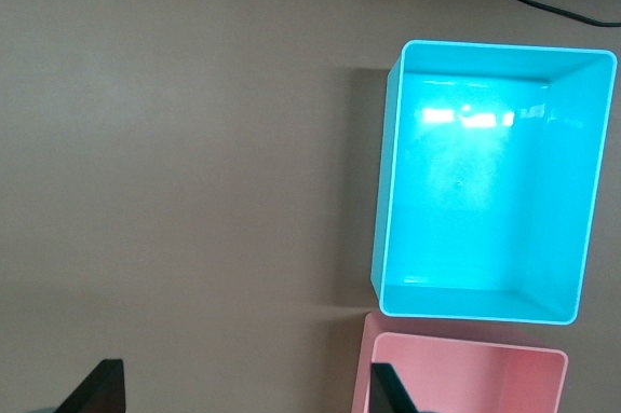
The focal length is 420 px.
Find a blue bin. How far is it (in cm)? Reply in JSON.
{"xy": [495, 128], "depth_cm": 57.1}
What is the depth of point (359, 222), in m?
0.59
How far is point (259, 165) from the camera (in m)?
0.58
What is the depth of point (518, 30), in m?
0.55
